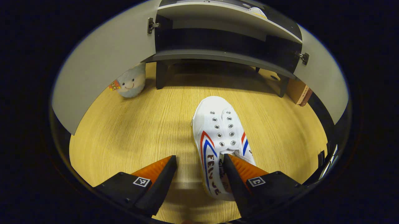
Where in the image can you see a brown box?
(299, 91)

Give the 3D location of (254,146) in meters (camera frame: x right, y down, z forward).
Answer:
(0.133, 0.090, 0.201)

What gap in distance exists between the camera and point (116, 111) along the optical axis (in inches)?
9.55

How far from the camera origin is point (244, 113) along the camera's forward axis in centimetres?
26.9

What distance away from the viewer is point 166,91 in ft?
1.03

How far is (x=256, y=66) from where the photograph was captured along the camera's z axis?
24.1 cm

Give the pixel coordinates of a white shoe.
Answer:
(218, 136)

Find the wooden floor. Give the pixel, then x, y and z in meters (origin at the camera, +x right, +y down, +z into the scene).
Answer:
[134, 130], at (-0.161, 0.049, 0.207)

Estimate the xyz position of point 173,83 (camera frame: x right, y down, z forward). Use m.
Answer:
(-0.099, -0.126, 0.351)

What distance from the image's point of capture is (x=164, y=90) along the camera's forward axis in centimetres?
32.0

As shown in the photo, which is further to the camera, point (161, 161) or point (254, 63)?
point (254, 63)

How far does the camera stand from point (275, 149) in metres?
0.19

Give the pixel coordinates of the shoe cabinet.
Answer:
[224,34]

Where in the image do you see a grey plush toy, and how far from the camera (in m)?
[132,82], 0.242 m

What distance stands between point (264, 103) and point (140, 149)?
41.6 cm

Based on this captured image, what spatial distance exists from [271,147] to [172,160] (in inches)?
9.34

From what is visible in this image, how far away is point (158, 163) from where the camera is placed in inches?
4.43

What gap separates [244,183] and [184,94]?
11.82 inches

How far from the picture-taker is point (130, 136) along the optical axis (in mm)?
193

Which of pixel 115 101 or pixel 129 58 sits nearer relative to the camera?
pixel 129 58

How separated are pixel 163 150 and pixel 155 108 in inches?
5.45

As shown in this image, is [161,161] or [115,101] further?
[115,101]
